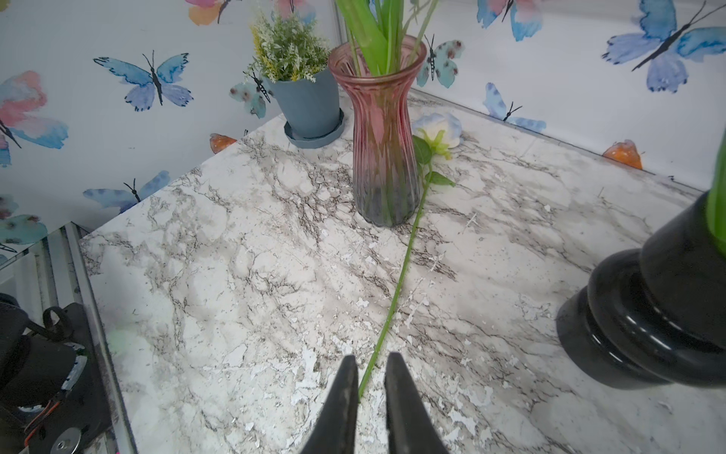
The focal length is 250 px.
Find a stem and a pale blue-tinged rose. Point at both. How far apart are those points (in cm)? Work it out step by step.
Stem: pixel (399, 286), depth ≈ 33.2 cm
Pale blue-tinged rose: pixel (437, 128), depth ≈ 44.0 cm
Gap across the image ≈ 24.4 cm
Depth gap = 44.0 - 33.2 = 10.8 cm
Total distance = sqrt(gap across the image^2 + depth gap^2) = sqrt(24.4^2 + 10.8^2) = 26.7 cm
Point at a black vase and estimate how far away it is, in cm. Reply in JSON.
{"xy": [641, 327], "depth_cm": 19.3}
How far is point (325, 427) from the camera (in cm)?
6.3
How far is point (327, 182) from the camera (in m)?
0.471
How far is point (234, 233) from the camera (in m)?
0.429
